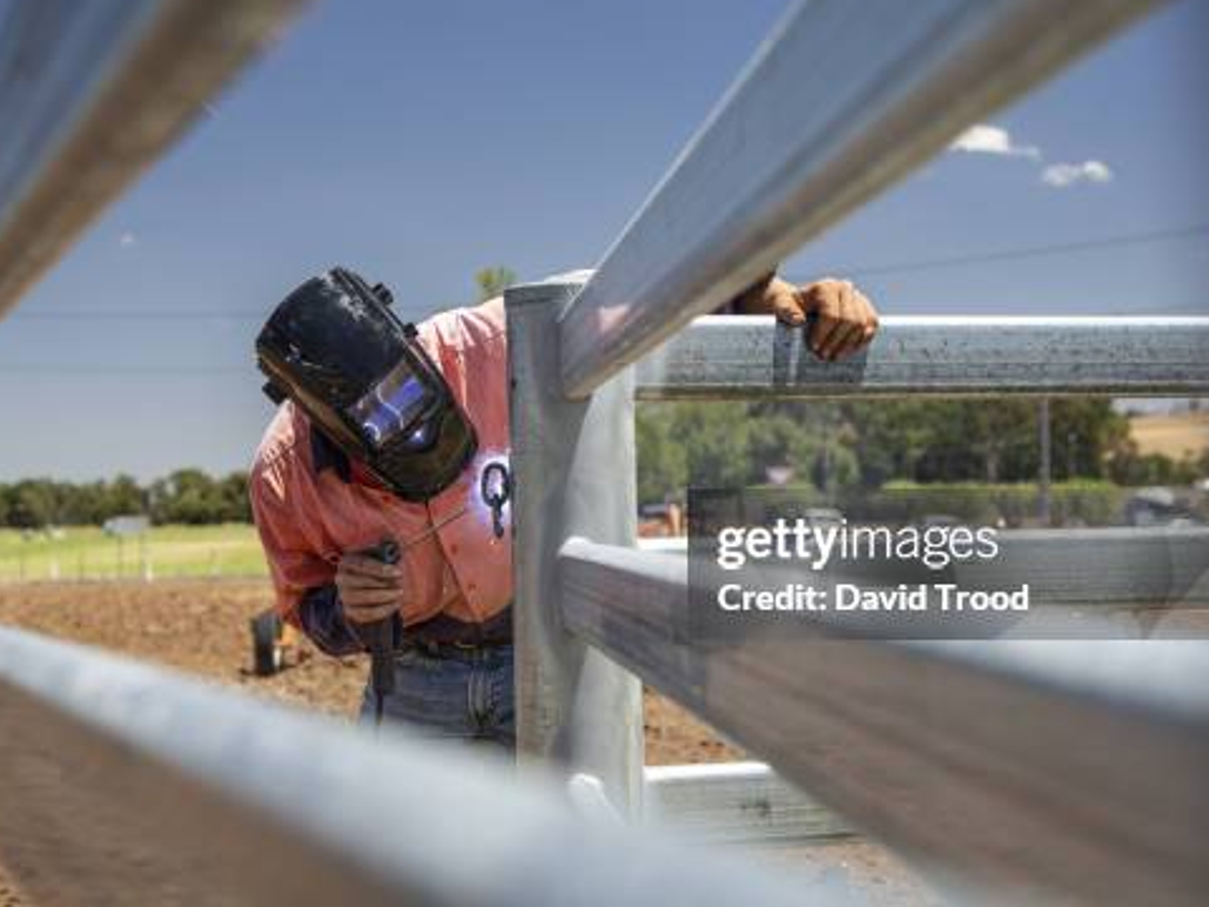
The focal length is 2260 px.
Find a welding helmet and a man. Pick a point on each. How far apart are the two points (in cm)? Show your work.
Welding helmet: at (366, 384), depth ≈ 303.1 cm
Man: at (421, 482), depth ≈ 319.9 cm
Gap across the image ≈ 15.3 cm
Depth gap = 319.9 - 303.1 = 16.8 cm
Distance = √(gap across the image² + depth gap²) = √(15.3² + 16.8²) = 22.7 cm
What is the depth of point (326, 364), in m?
3.019
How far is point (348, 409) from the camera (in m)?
3.058
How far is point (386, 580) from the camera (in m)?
3.236
